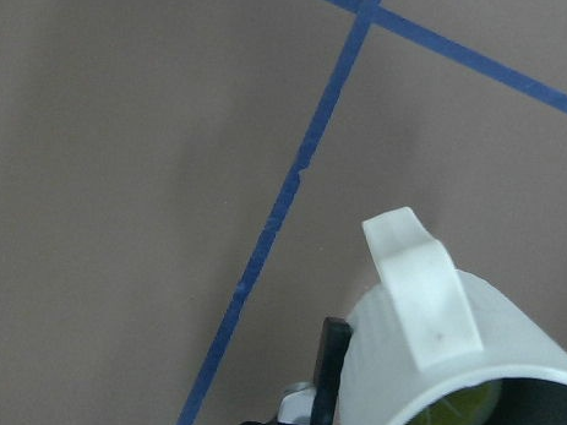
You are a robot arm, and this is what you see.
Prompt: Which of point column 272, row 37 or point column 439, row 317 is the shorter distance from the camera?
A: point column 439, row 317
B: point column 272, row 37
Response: A

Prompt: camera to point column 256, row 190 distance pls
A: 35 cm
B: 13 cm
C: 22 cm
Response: A

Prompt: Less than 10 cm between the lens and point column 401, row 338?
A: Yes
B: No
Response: B

